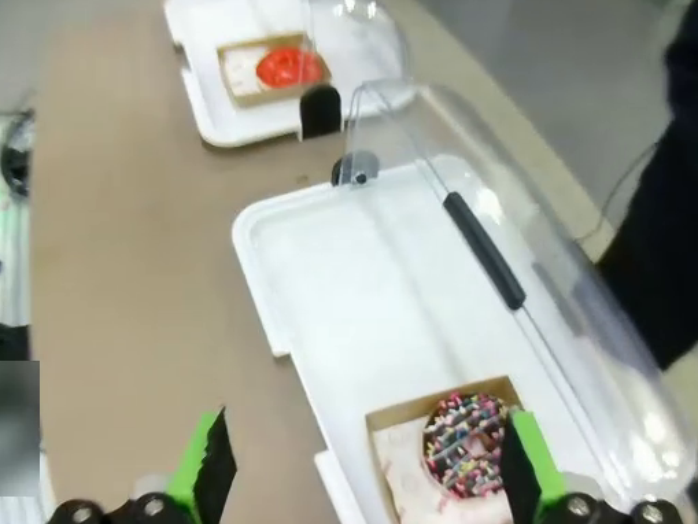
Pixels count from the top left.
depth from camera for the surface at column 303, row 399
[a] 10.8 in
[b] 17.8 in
[b] 17.8 in
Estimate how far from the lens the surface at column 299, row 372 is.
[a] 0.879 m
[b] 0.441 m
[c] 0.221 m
[b] 0.441 m
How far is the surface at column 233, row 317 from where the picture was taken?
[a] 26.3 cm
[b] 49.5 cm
[b] 49.5 cm
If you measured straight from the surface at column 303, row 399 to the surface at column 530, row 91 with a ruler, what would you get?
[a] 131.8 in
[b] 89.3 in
[b] 89.3 in
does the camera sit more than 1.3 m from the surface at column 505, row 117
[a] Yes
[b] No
[b] No
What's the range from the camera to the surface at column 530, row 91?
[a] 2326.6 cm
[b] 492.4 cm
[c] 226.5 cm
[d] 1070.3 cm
[c] 226.5 cm
